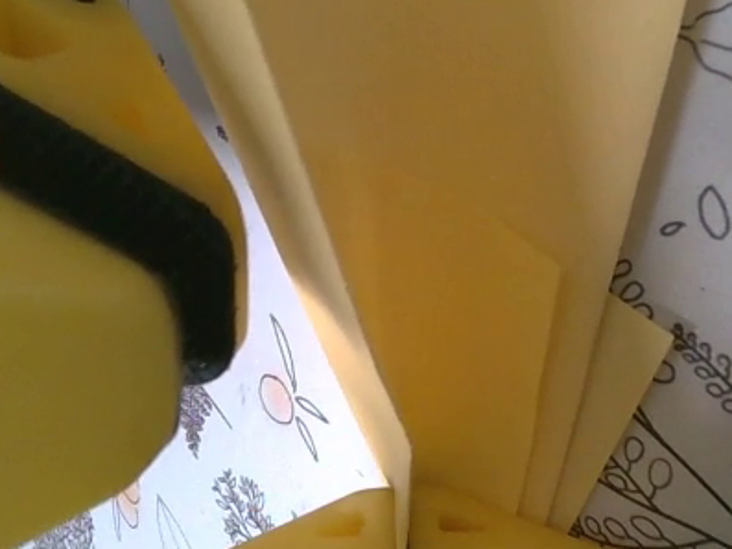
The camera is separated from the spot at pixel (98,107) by six centimetres.
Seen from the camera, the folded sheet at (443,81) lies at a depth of seven centimetres.
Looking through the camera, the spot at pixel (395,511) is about eight centimetres away.
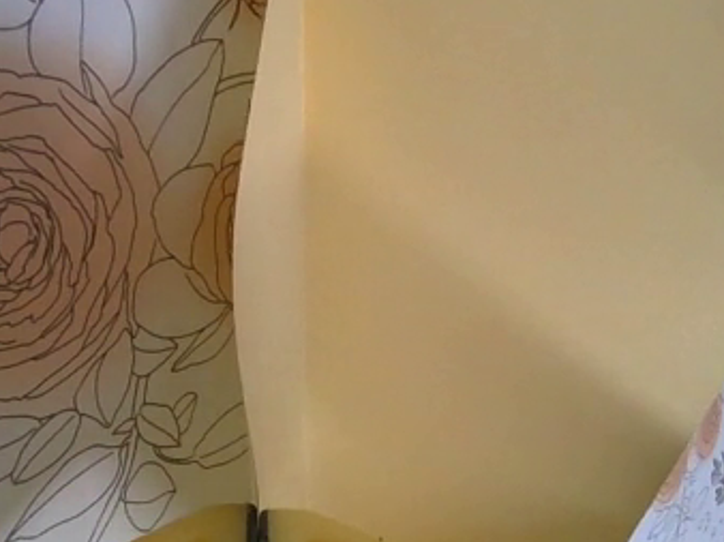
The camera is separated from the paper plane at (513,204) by twelve centimetres.
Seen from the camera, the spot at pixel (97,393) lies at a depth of ten centimetres.
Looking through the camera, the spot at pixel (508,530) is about thirteen centimetres away.
